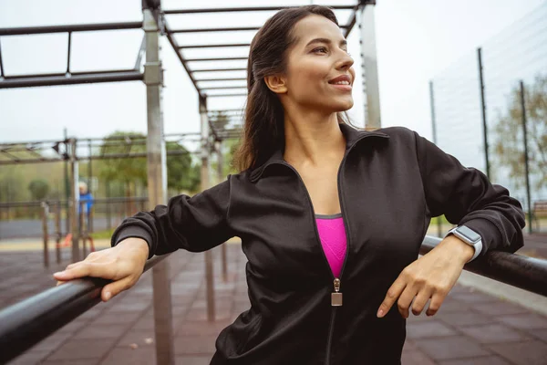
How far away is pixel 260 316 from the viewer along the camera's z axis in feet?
3.63

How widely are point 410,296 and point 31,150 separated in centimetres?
701

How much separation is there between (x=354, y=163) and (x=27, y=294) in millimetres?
5165

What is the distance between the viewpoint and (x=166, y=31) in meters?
2.26

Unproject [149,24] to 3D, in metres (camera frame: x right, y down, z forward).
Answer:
(-0.59, -0.76, 1.99)

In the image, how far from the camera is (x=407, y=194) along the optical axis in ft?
3.38

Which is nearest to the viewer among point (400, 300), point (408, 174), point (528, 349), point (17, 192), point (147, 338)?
point (400, 300)

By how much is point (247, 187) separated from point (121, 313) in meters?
3.48

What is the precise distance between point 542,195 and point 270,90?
729 centimetres

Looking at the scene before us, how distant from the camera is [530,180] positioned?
7.06 metres

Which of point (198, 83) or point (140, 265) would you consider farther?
point (198, 83)

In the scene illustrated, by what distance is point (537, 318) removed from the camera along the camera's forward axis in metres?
3.39

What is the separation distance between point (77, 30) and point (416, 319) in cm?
328

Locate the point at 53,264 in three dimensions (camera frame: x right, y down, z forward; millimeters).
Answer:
(-3805, 1410, 7141)

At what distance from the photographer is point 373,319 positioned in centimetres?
101

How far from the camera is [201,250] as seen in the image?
1.32m

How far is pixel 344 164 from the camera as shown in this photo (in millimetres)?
1090

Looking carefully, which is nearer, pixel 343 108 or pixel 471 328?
pixel 343 108

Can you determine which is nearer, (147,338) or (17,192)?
(147,338)

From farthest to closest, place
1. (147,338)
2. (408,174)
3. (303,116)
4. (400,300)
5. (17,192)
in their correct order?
(17,192), (147,338), (303,116), (408,174), (400,300)

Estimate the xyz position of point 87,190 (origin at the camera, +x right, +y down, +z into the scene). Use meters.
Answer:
(-4.15, 0.17, 9.24)

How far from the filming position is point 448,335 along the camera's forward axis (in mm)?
3129

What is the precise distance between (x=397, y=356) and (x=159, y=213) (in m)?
0.78
